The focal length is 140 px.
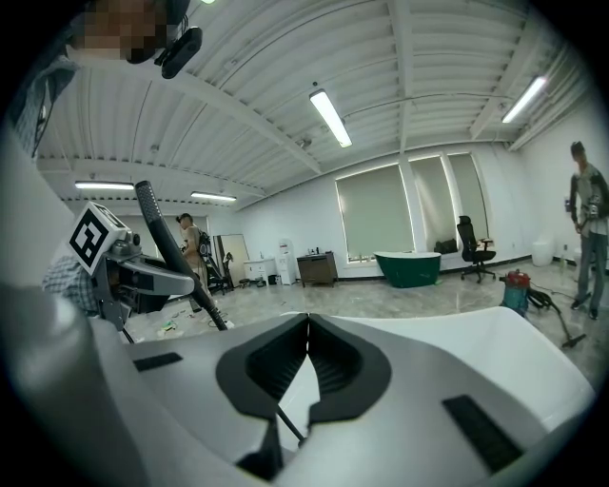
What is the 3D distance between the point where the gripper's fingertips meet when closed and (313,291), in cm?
312.7

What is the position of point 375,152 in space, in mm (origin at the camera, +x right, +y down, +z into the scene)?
(1496, -1957, 2662)

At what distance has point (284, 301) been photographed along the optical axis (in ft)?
9.08

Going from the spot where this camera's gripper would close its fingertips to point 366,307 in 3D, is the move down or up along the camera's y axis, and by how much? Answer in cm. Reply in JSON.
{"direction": "down", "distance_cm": 93.3}

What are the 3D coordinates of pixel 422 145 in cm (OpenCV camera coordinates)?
(238.1, -199.7, 212.0)

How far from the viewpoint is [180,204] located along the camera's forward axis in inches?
141.39

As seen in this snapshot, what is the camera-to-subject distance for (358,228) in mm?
3330

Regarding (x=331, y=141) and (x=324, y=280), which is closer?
(x=331, y=141)

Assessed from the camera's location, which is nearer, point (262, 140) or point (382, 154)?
point (262, 140)

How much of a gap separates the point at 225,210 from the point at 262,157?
10.343ft

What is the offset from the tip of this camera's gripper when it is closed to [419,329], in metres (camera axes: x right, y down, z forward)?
(0.628, 0.430, 0.493)

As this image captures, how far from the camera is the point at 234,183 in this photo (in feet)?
10.93

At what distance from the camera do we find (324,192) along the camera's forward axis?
11.783 feet

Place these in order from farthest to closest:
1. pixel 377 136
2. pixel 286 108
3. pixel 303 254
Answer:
pixel 303 254 > pixel 377 136 > pixel 286 108

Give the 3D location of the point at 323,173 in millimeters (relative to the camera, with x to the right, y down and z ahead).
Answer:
(401, -1691, 3320)

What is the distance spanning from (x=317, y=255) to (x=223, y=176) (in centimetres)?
290.5

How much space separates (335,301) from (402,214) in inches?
92.88

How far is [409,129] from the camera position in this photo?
6.442ft

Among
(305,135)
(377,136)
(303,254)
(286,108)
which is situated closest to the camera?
(286,108)

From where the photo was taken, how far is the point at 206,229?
444.1cm

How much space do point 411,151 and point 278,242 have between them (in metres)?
4.23

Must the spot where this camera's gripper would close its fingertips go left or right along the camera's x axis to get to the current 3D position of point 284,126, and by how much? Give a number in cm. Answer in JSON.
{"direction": "left", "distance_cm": 34.8}

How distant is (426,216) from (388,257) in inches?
55.09

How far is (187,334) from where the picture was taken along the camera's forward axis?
158.9 cm

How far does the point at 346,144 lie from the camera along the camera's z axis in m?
2.05

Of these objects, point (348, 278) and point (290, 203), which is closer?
point (348, 278)

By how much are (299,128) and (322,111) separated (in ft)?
2.44
